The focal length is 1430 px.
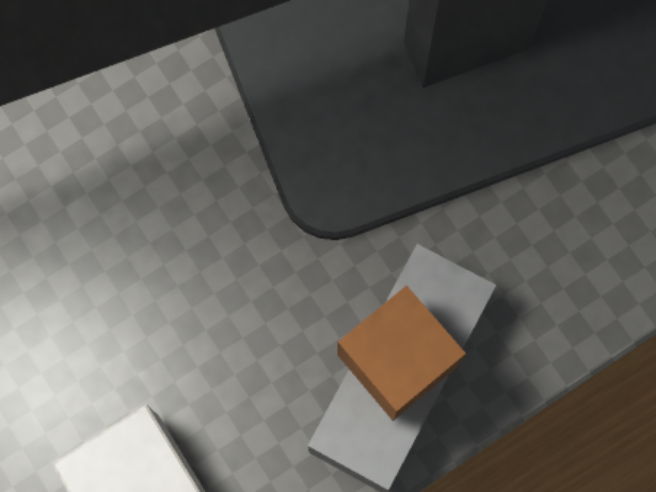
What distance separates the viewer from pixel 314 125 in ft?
2.235

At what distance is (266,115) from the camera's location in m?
0.683

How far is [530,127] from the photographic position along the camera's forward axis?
68.1 cm

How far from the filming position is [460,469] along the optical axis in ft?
4.140

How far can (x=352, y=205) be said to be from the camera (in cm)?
67.2

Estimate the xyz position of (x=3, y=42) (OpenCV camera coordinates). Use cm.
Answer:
(-12.1, -7.6, 52.9)

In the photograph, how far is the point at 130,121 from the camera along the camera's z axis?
693 mm

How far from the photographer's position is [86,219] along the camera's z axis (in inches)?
26.84

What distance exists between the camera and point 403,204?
67.2 centimetres

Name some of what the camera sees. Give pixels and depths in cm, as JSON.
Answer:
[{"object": "cube", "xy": [399, 352], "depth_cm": 59.2}]

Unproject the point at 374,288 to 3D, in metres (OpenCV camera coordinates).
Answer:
(0.022, 0.020, 0.673)
